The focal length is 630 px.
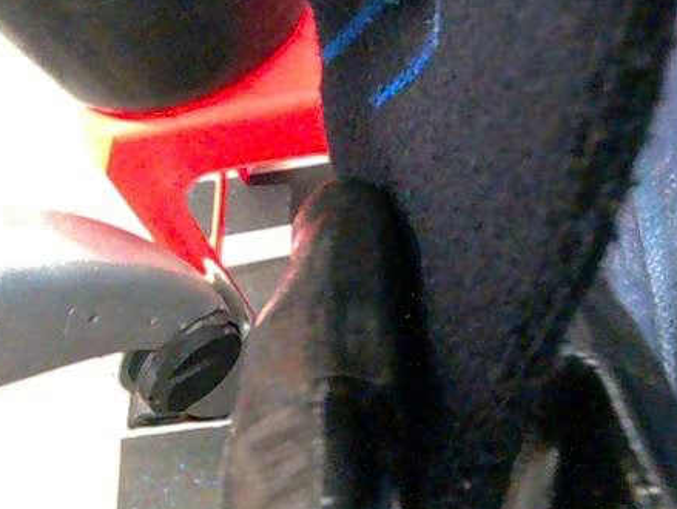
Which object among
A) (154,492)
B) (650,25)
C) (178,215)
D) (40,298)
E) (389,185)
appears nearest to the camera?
(650,25)

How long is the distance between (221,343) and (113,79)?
209 millimetres

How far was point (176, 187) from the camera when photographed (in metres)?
0.420

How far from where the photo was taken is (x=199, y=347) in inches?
18.10

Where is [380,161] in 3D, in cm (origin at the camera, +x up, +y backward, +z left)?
(1.2, -8.2, -0.6)

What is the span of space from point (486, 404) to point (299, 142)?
35.7 centimetres

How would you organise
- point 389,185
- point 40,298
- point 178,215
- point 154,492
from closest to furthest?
point 389,185, point 40,298, point 178,215, point 154,492

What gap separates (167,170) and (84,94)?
6.7 cm

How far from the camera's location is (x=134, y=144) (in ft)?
1.270

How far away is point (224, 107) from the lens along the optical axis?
15.57 inches

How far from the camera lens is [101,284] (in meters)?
0.357

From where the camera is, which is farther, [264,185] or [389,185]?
[264,185]

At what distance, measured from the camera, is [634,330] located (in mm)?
63

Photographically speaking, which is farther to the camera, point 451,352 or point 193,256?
point 193,256

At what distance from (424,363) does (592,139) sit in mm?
28

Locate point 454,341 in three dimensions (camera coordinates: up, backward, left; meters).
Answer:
(-0.008, -0.060, -0.011)

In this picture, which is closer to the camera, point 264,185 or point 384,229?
point 384,229

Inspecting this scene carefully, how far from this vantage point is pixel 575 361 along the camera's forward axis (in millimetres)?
60

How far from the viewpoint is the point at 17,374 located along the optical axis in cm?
30.4

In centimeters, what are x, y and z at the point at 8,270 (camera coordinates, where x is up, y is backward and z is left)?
(-0.7, -28.6, 14.6)

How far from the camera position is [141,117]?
39.0 cm

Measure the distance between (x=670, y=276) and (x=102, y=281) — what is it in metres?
0.289
